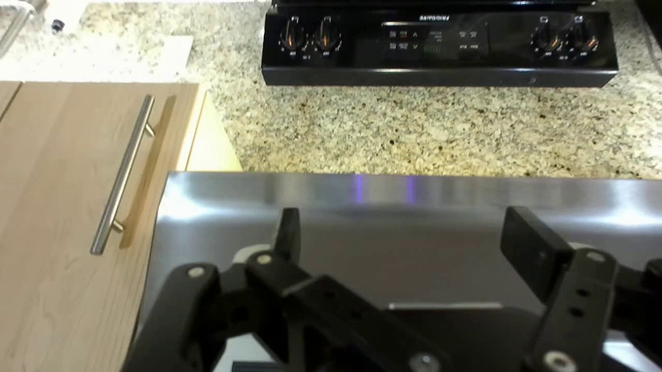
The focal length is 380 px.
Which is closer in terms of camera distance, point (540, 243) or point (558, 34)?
point (540, 243)

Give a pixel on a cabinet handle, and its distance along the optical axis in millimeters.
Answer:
(123, 175), 423 millimeters

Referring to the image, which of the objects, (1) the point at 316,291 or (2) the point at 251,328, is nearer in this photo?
(1) the point at 316,291

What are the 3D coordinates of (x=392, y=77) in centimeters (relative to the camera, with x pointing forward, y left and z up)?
(85.7, -13.4, 24.6)

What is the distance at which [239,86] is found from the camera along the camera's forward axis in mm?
912

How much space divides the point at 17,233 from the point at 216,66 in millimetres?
629

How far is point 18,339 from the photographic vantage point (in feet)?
1.208

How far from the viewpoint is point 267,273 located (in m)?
0.108

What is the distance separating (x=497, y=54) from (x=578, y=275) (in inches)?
33.53

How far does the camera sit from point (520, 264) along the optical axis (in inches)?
5.79

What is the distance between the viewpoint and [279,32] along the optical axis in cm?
86.0

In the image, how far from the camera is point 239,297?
11.1 cm

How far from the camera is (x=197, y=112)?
0.513 metres

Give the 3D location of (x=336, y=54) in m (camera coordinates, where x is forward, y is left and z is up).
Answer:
(0.841, -0.008, 0.294)

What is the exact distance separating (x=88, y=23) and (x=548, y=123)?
117.8 centimetres

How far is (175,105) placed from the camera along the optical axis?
1.658 ft

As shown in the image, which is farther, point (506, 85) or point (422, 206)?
point (506, 85)

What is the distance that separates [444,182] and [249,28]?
2.928 feet
